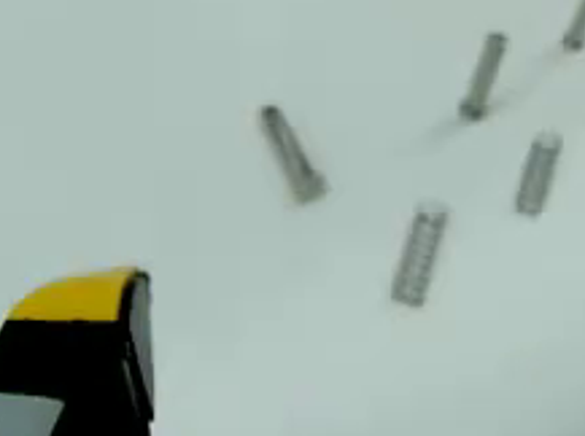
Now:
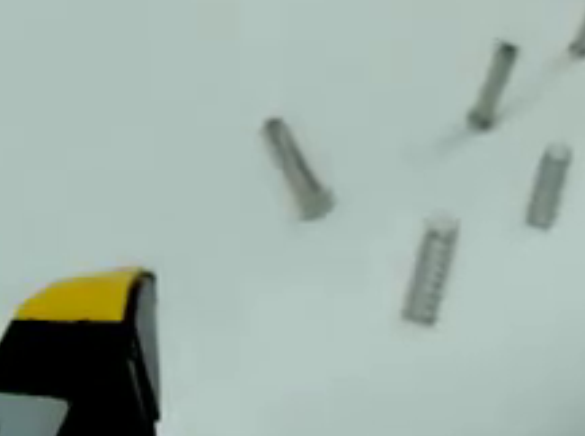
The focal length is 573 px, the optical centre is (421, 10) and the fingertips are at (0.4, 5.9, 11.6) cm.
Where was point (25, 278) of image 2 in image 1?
[24, 271]
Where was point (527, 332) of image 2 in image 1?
[515, 316]
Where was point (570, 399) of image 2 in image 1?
[559, 384]
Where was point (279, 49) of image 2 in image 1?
[274, 42]
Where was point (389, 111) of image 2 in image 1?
[382, 101]
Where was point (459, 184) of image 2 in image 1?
[450, 171]
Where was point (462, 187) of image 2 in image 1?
[453, 173]
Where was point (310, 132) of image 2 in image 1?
[304, 120]
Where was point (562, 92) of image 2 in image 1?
[553, 84]
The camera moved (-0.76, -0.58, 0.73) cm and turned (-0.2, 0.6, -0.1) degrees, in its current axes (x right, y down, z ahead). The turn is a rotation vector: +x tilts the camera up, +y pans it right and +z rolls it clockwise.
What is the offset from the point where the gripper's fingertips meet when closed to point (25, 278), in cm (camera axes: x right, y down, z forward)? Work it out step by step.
Same point in image 1: (24, 271)
Lens distortion: too large to triangulate
Depth ≈ 19.4 cm
Right of the camera ≈ -18.1 cm
Down from the camera ≈ 12.3 cm
From the fingertips = (right, down, depth) − fingertips = (-18.1, 12.3, 19.4) − (0.4, 5.9, 11.6) = (-18.5, 6.4, 7.8) cm
Is that point where the fingertips would close? no
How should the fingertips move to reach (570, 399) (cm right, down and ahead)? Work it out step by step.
Same point in image 1: (559, 384)
Lens distortion: too large to triangulate
Depth ≈ 20.5 cm
Right of the camera ≈ 6.6 cm
Down from the camera ≈ 17.3 cm
From the fingertips = (right, down, depth) − fingertips = (6.6, 17.3, 20.5) − (0.4, 5.9, 11.6) = (6.2, 11.4, 8.9) cm
Is that point where the fingertips would close? no
